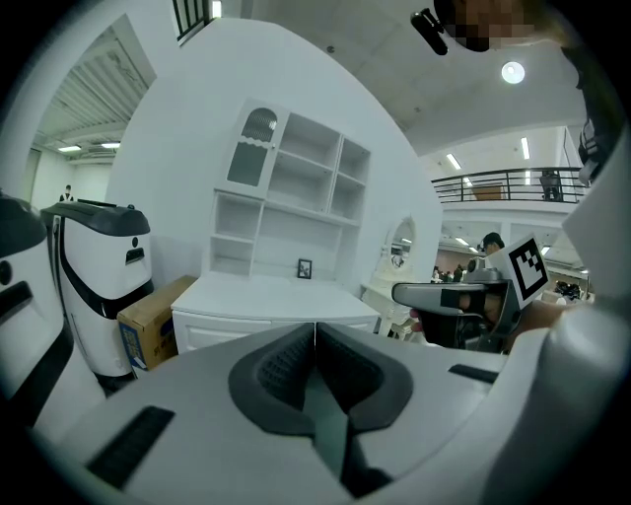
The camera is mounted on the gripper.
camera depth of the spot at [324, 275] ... 139 centimeters
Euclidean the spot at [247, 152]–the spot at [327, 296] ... 106 centimeters
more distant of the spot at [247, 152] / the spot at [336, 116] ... The spot at [336, 116]
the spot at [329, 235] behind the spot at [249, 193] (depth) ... 55 centimeters
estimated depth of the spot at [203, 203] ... 96 centimeters
